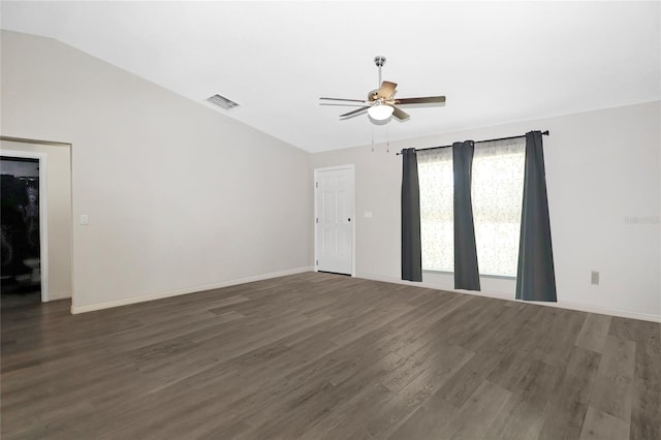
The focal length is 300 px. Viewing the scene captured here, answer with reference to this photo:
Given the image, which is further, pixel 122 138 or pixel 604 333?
pixel 122 138

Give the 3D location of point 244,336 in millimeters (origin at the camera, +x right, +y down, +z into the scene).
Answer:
(-887, 1195, 3066)

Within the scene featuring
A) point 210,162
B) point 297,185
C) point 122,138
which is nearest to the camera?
point 122,138

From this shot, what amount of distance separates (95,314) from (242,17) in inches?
151

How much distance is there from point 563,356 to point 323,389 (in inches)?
83.6

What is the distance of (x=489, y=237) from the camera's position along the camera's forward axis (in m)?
4.51

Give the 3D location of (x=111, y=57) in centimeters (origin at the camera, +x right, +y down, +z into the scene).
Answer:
(-281, -208, 382)

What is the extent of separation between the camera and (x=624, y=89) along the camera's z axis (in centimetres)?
331

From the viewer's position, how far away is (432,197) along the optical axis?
16.6 ft

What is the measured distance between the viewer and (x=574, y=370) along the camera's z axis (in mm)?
2365

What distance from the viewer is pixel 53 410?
188cm

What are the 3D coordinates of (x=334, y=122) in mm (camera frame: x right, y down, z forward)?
(61, -1650, 5039)

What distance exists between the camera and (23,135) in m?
3.41

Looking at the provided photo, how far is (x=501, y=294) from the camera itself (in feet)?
14.4

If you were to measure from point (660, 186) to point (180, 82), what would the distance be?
6172mm

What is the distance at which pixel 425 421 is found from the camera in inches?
70.3

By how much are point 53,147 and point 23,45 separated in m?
1.47

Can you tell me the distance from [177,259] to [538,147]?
5440 millimetres

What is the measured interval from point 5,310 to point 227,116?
4.07m

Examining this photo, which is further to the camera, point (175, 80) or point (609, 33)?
point (175, 80)

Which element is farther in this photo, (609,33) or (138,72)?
(138,72)

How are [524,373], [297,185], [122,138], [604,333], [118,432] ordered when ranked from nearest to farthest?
[118,432]
[524,373]
[604,333]
[122,138]
[297,185]

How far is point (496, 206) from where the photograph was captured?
4438mm
